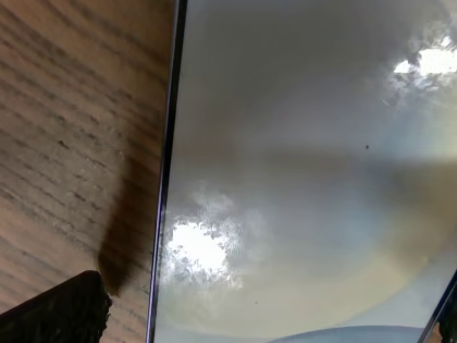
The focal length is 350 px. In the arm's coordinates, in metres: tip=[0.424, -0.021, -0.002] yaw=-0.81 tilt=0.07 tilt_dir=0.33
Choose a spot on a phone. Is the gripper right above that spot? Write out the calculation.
Phone: at (369, 81)
Spot straight below the gripper: (276, 287)
Error right in the image ≈ 0.019 m
Error up in the image ≈ 0.056 m
Image right, in the arm's axes = (cos(yaw), sin(yaw)) = (cos(-0.81), sin(-0.81)) = (0.689, -0.724)
Image up, in the arm's axes = (-sin(yaw), cos(yaw)) = (0.724, 0.689)
Move = error right × image right + error up × image up = 0.019 × (0.689, -0.724) + 0.056 × (0.724, 0.689) = (0.054, 0.025) m
New position = tip + move = (0.424, -0.021) + (0.054, 0.025) = (0.478, 0.004) m
Length of the move = √(0.054² + 0.025²) = 0.060 m
Lined up (within 0.02 m)? 0.060 ≥ 0.02, so no
